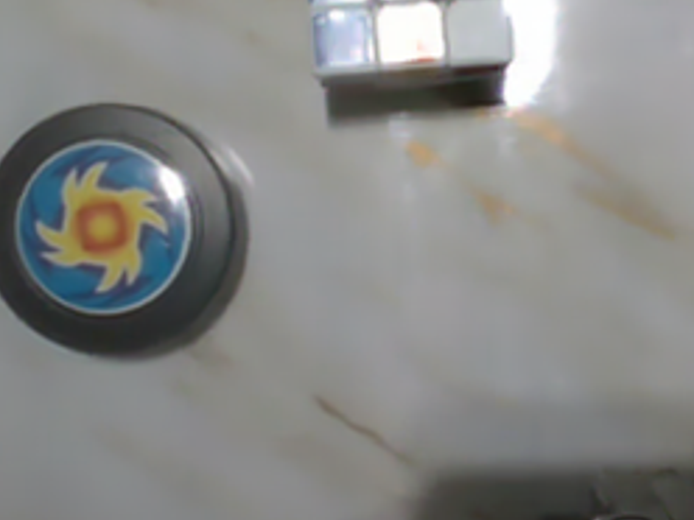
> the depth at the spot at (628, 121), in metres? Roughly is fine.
I'd say 0.38 m.
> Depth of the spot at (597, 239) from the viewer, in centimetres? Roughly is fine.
Its depth is about 39 cm.
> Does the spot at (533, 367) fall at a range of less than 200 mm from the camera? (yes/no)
No.
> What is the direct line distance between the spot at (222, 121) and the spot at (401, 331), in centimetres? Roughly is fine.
~9 cm
